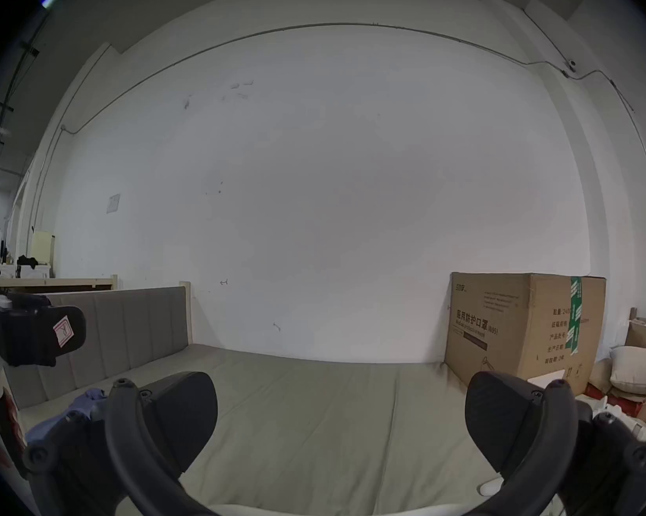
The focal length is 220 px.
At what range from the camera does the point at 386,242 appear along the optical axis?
1118 millimetres

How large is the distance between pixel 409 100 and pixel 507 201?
891mm

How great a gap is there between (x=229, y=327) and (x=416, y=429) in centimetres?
107.8

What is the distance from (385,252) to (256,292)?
727 mm

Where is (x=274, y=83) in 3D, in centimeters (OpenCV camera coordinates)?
(-37.3, -127.8, 129.8)

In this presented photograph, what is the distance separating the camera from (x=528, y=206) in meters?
0.982

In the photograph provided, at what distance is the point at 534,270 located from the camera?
3.080 ft

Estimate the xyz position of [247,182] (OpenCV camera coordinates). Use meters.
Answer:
(-0.450, -0.452, 1.241)

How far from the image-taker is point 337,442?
0.463 meters

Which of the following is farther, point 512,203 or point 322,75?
point 322,75

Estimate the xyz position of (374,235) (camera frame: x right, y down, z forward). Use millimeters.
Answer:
(266, -117, 1128)

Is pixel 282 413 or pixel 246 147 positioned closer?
pixel 282 413

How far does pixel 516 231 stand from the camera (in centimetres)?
98.6

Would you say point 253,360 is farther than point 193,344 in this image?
No

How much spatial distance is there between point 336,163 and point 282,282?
721mm

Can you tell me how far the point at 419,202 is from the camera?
110.6 cm

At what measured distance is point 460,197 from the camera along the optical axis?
3.503 ft

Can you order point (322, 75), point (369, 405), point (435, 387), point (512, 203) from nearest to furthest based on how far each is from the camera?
1. point (369, 405)
2. point (435, 387)
3. point (512, 203)
4. point (322, 75)

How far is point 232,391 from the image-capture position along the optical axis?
0.705 metres

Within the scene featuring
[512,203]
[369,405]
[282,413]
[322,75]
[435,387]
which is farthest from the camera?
[322,75]

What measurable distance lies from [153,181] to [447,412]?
222.6 cm

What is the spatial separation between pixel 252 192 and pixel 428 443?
138.7 cm

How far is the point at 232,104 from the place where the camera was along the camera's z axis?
1.325 meters
